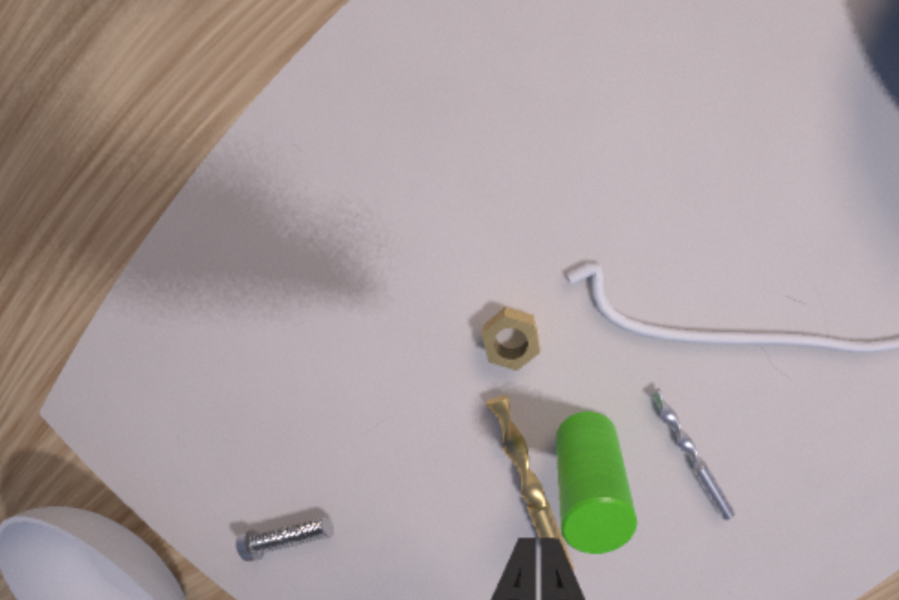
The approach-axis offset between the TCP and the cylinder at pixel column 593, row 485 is 0.058m.
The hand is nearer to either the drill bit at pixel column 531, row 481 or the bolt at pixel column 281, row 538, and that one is the drill bit.
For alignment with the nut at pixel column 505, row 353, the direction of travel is left.
